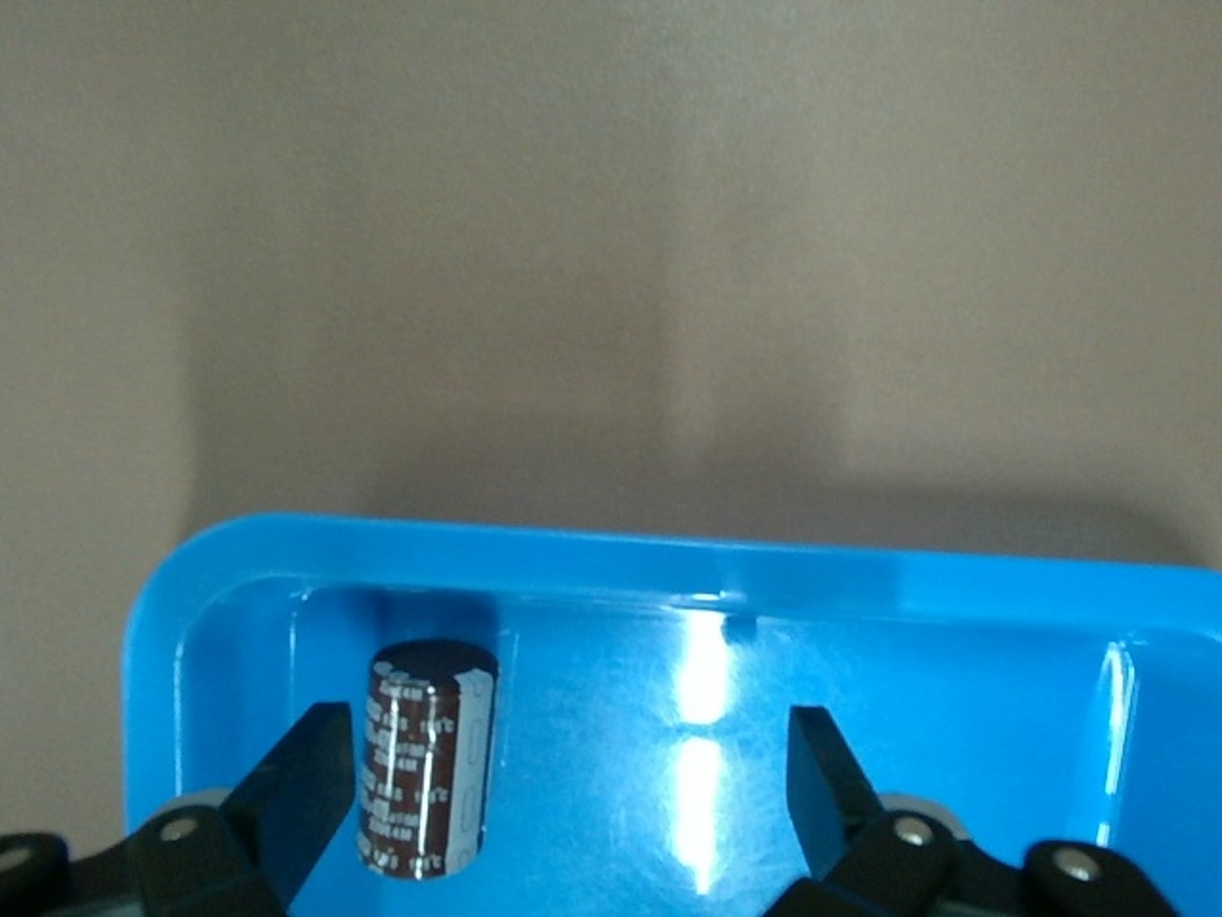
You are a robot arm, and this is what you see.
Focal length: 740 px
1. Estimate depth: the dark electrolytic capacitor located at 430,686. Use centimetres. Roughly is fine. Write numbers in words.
sixteen centimetres
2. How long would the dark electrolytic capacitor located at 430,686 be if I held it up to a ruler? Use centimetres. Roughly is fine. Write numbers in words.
five centimetres
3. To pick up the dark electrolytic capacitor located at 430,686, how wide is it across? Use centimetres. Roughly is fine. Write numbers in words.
three centimetres
